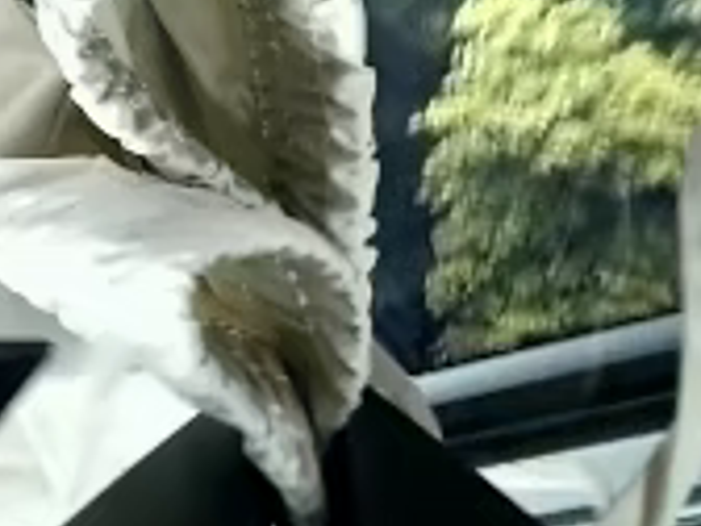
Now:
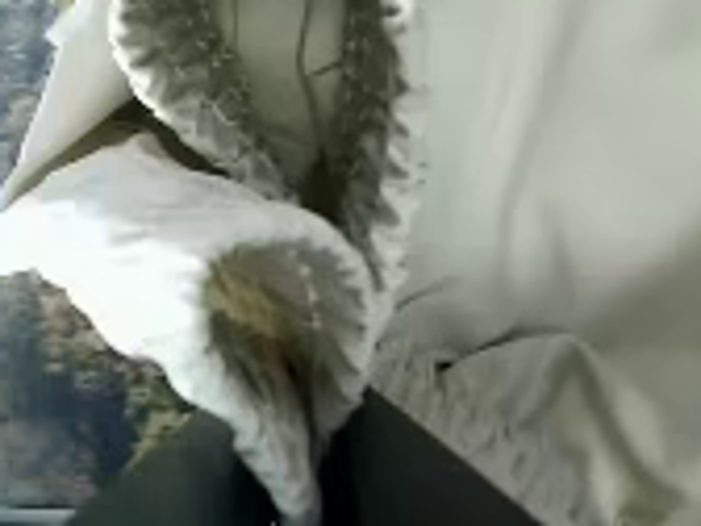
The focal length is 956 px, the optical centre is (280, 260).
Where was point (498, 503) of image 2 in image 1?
on the gripper
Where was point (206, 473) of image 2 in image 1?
on the gripper
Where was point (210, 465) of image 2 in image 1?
on the gripper
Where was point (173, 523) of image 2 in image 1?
on the gripper
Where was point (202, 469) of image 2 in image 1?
on the gripper
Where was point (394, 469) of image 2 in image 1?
on the gripper
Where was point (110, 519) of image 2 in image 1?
on the gripper
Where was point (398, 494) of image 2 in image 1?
on the gripper
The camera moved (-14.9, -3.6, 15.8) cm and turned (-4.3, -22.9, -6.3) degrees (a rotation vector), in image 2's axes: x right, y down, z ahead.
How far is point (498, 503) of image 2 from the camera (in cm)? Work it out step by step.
In image 1: it moves with the camera, so can't triangulate
Depth ≈ 10.9 cm
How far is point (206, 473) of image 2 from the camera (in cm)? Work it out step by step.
In image 1: it moves with the camera, so can't triangulate
Depth ≈ 11.8 cm
